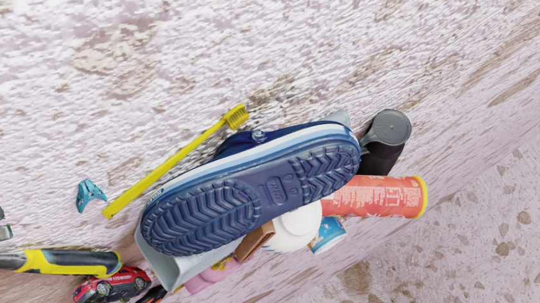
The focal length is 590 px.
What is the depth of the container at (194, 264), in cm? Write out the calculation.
Edge pixels: (134, 231), (238, 245)
Real size across the view ≈ 13.2 cm
Apparent size = √((238 - 134)² + (245 - 231)²) = 105 px
Depth = focal length × real size / apparent size = 590 × 13.2 / 105 = 74.2 cm
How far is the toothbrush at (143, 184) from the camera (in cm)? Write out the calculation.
Edge pixels: (106, 218), (246, 110)
Real size across the view ≈ 18.0 cm
Apparent size = √((246 - 106)² + (218 - 110)²) = 177 px
Depth = focal length × real size / apparent size = 590 × 18.0 / 177 = 60.0 cm
